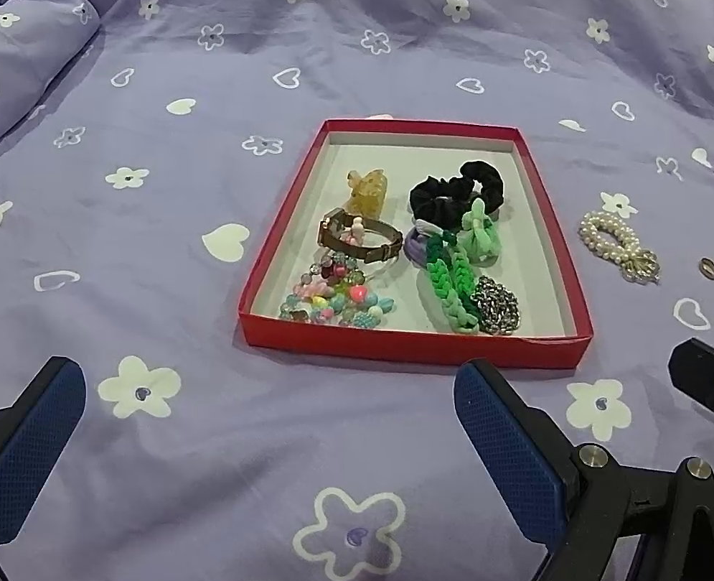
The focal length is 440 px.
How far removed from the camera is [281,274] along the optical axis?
30.6 centimetres

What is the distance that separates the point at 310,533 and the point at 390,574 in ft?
0.120

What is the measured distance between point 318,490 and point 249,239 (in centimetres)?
21.3

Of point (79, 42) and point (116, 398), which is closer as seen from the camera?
point (116, 398)

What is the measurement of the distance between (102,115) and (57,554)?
0.501 meters

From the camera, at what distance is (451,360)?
0.245 m

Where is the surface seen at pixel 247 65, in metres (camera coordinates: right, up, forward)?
(-0.139, 0.301, 0.528)

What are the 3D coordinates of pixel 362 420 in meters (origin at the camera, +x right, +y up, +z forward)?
(0.004, -0.058, 0.193)

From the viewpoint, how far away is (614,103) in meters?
0.531

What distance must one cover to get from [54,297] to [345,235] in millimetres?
215

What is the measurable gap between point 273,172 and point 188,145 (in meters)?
0.107

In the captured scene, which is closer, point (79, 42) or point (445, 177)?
point (445, 177)

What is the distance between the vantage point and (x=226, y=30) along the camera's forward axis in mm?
529

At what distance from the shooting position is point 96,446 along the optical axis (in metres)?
0.183

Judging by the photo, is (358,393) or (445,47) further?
(445,47)

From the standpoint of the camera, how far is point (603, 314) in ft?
0.916

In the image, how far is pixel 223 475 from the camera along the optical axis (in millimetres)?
175

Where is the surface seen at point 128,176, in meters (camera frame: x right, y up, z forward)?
(-0.220, 0.109, 0.378)

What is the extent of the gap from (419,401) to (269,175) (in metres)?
0.267

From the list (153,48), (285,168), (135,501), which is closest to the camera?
(135,501)

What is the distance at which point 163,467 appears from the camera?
177 mm

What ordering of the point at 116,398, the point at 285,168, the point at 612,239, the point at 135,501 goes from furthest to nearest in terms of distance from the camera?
the point at 285,168
the point at 612,239
the point at 116,398
the point at 135,501

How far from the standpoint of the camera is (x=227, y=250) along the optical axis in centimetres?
31.7
